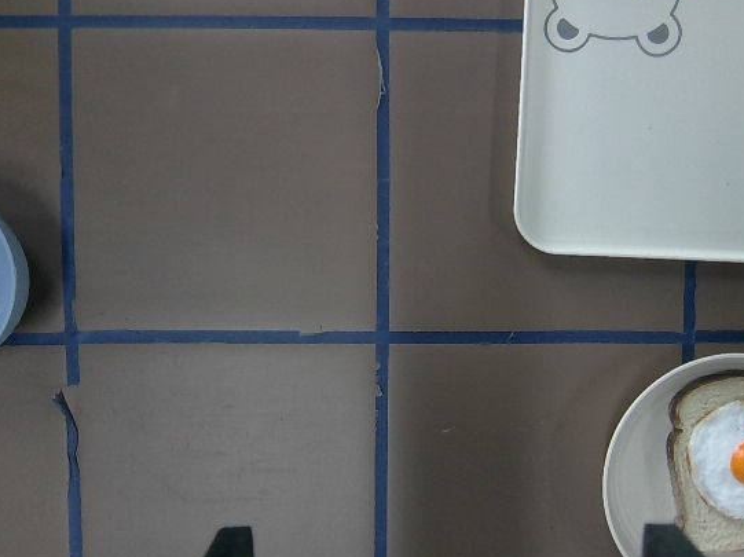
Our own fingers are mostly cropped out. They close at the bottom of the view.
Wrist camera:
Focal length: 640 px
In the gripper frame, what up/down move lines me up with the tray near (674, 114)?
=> 171 mm up
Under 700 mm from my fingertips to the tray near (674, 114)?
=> yes
